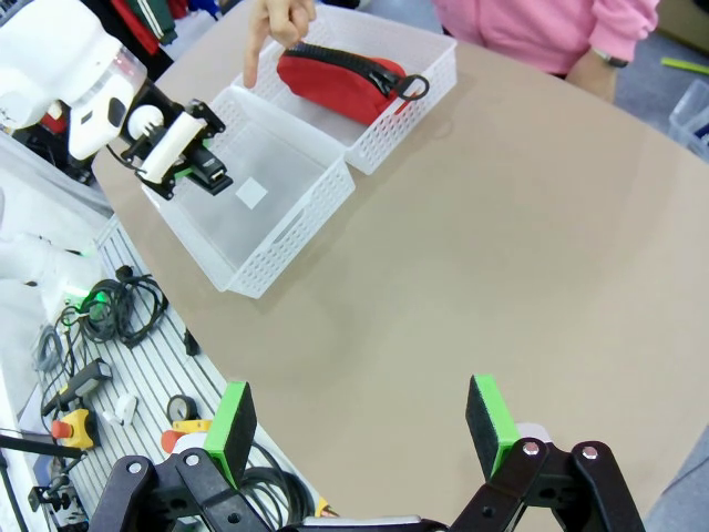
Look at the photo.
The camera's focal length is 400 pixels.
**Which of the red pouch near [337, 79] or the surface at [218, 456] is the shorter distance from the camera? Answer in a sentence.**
Of the red pouch near [337, 79] and the surface at [218, 456], the shallower in depth is the surface at [218, 456].

